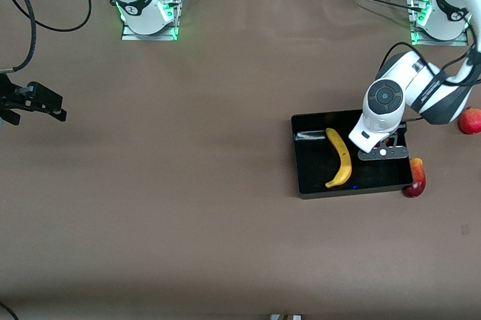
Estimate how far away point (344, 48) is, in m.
1.245
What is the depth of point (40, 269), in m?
1.008
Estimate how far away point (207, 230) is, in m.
1.046
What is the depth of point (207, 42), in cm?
125.7
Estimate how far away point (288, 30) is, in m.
1.260
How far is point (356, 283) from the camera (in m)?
0.998
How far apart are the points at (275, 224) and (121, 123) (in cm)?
59.9
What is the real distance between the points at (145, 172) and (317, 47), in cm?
69.9
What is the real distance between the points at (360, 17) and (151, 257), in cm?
105.3
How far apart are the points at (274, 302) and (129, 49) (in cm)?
97.4
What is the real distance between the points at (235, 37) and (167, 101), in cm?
32.9
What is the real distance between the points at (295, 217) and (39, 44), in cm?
108.2
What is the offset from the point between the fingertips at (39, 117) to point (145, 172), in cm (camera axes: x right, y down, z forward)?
3.0, 11.7, 42.2
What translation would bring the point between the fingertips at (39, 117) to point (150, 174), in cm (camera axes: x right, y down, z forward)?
4.6, 12.5, 41.9
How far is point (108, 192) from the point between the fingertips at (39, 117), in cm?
44.3
